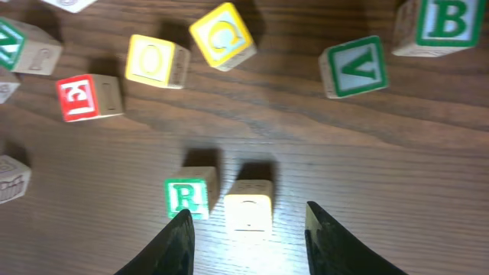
The move that takes the tool tip to the green block located at [352, 63], in its own frame, is 6.3 cm right, 5.0 cm up and 7.5 cm forward.
The side-to-side move that centers the gripper on the yellow cube located at [219, 31] is 1.4 cm left.
In tool coordinates, the vertical delta from the gripper's pointing axis to the yellow cube located at [219, 31] is 6.7 cm up.
